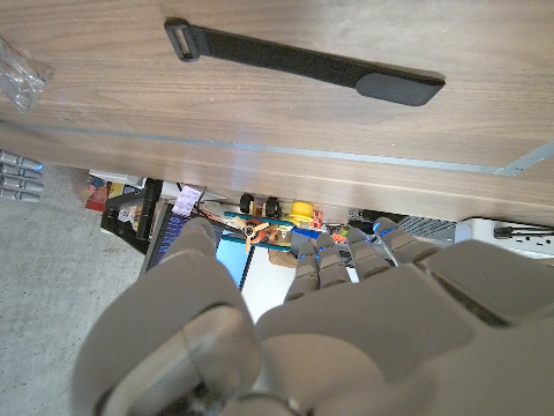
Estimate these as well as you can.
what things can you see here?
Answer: a black strap, a wooden surface, grey robot fingers, some clear plastic, and a jumble of colourful items in the background.
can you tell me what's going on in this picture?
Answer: a grey robot hand is next to a wood-grain surface with a black strap lying on it, and there's a clutter of colourful items beyond the edge.
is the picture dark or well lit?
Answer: fairly well lit
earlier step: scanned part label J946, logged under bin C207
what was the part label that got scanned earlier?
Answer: J946
Quick one: depth of the point at (98, 28)? [inches]
Answer: 8.1
